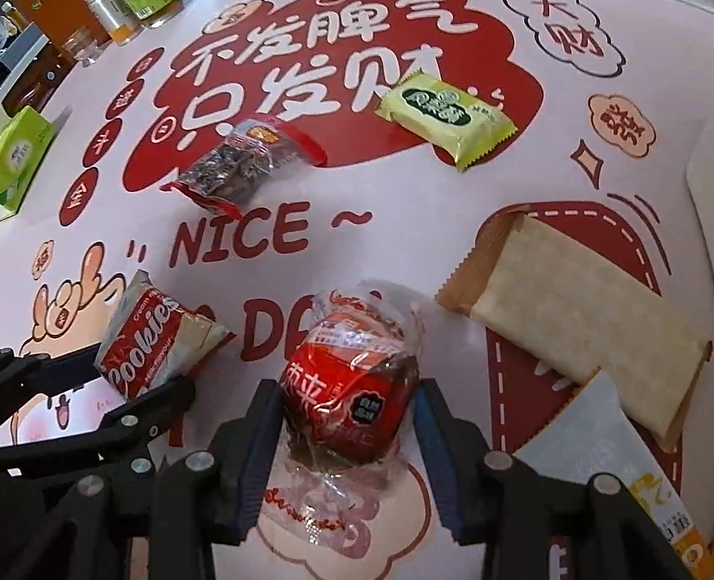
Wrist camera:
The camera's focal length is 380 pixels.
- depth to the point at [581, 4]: 23.1 centimeters
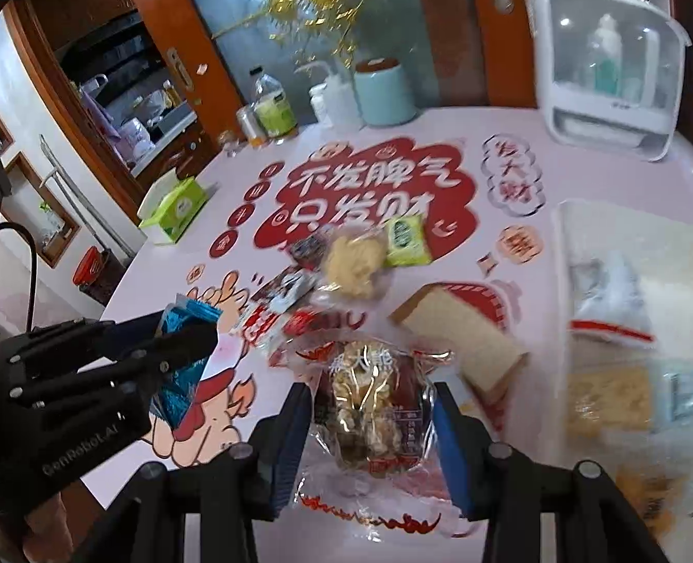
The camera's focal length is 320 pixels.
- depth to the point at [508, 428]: 20.9 centimeters
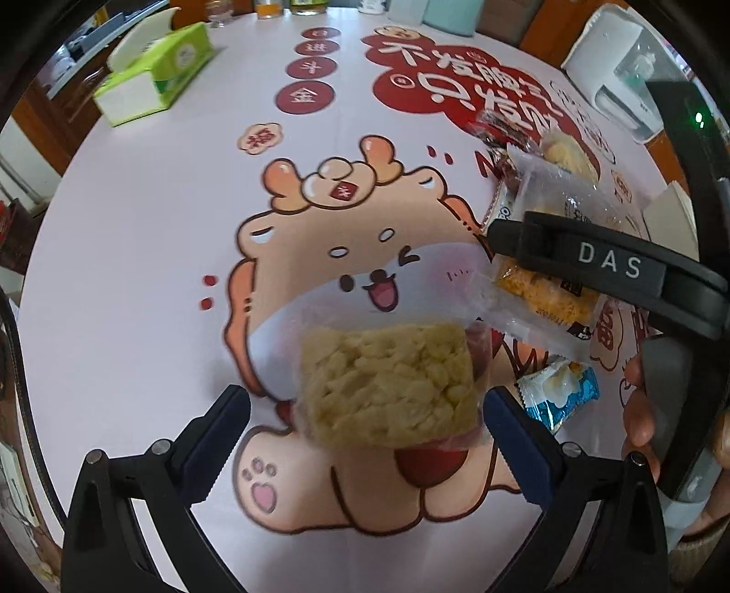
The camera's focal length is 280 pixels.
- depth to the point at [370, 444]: 11.1 centimeters
